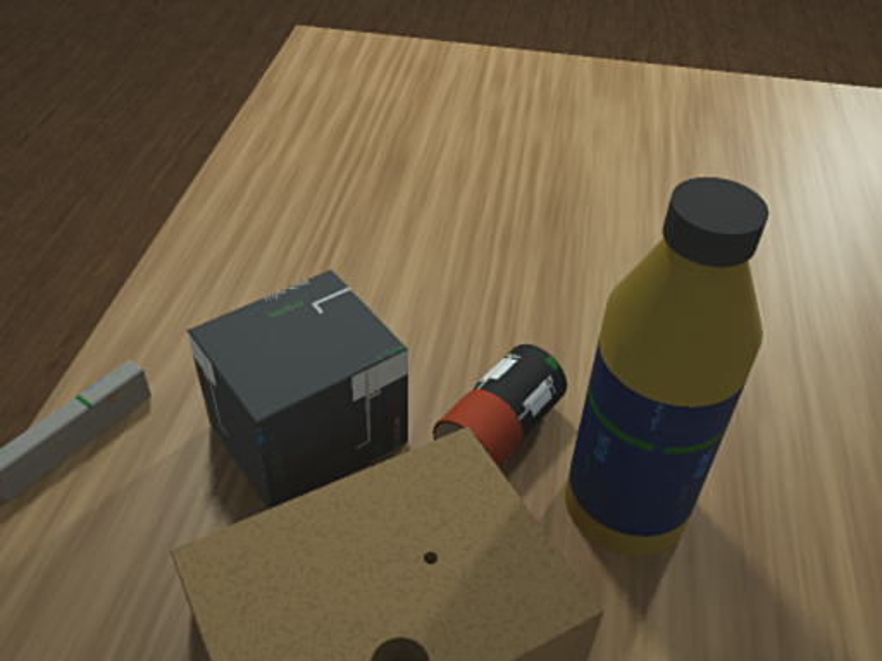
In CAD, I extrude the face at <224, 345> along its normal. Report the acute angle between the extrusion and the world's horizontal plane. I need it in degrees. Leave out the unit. 90
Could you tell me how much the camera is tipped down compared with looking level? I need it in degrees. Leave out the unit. 44
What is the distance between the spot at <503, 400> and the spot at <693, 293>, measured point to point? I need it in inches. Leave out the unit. 5
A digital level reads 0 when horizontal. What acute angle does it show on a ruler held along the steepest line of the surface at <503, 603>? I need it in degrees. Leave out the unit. 0
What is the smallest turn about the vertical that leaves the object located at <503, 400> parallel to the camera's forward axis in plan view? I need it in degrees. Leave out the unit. 36
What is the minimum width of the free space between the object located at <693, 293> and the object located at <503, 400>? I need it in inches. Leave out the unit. 1
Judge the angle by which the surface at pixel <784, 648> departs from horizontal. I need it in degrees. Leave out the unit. 0
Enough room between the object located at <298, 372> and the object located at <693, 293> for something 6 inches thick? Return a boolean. False
